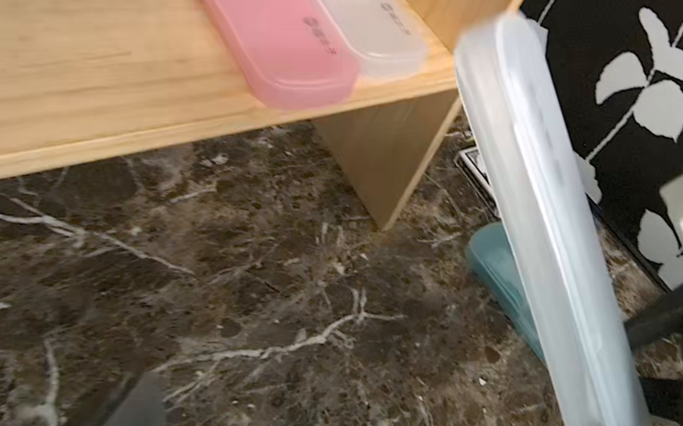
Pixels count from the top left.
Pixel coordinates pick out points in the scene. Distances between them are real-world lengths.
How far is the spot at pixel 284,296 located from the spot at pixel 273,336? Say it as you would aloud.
Four centimetres
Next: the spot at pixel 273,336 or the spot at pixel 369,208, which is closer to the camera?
The spot at pixel 273,336
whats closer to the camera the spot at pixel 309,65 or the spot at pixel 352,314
The spot at pixel 309,65
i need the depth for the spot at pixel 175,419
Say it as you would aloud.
Forty-three centimetres
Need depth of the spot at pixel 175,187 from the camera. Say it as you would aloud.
Fifty-four centimetres
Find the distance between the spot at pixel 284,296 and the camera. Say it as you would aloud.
Fifty centimetres
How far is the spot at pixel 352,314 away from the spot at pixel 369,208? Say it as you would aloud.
Twelve centimetres
